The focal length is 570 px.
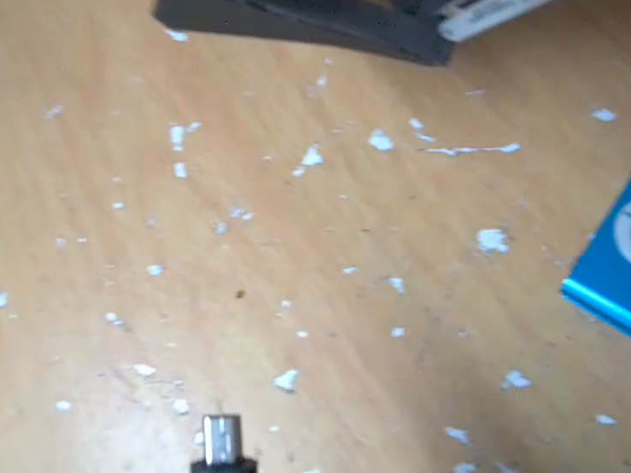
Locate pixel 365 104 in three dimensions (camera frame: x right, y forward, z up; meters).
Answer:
(0.017, 0.223, 0.047)

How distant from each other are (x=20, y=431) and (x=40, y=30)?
0.600ft

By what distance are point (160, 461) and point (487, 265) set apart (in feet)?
0.410

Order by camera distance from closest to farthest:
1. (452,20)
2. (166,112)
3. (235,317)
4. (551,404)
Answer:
1. (452,20)
2. (551,404)
3. (235,317)
4. (166,112)

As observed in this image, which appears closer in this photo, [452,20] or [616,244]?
[452,20]

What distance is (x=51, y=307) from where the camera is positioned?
22.1 cm

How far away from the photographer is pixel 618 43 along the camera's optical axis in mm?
213

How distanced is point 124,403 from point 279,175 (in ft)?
0.323

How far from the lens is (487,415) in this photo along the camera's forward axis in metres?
0.184

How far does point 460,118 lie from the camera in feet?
0.702

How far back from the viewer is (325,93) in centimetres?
22.8

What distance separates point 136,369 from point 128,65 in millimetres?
130

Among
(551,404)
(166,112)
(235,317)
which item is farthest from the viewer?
(166,112)

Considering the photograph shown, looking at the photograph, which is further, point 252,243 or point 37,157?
point 37,157

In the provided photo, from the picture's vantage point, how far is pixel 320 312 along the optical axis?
201 millimetres

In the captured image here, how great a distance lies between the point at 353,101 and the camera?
224 millimetres

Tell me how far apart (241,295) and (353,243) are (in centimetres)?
4.4

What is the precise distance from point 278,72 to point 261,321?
0.096m

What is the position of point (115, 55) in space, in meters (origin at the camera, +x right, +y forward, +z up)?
(-0.094, 0.255, 0.079)

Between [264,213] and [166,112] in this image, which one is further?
[166,112]

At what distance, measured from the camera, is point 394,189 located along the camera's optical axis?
0.690ft

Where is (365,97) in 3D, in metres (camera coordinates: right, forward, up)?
(0.017, 0.223, 0.049)

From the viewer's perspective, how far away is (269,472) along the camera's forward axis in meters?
0.188
